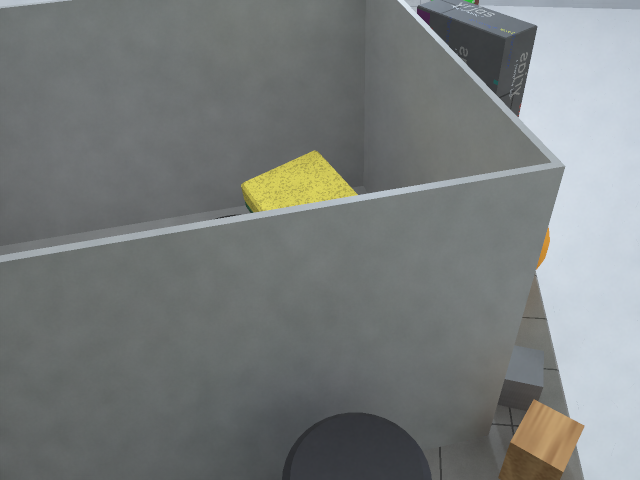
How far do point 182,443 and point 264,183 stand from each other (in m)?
0.187

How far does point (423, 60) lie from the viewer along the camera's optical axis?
0.383 m

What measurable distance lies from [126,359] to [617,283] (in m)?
1.662

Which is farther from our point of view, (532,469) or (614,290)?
(614,290)

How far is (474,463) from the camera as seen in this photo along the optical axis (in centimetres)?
38.3

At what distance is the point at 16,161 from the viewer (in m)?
0.511

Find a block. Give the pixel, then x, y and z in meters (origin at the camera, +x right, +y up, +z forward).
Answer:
[523, 378], at (0.138, -0.094, 0.394)

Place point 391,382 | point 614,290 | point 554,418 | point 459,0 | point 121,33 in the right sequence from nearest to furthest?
point 391,382, point 554,418, point 121,33, point 459,0, point 614,290

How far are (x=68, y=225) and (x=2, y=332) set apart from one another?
345 millimetres

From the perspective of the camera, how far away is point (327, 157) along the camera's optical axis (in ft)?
1.905

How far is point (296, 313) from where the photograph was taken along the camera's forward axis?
0.275 m

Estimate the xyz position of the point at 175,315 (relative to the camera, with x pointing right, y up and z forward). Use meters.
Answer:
(-0.064, -0.033, 0.258)

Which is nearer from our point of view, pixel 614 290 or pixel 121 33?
pixel 121 33

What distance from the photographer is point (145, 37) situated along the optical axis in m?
0.468

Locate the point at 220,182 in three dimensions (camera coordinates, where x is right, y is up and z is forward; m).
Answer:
(-0.097, 0.056, 0.572)

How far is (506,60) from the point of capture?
451 mm

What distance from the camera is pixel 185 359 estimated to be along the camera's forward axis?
0.915 ft

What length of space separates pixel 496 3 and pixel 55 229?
10.655 ft
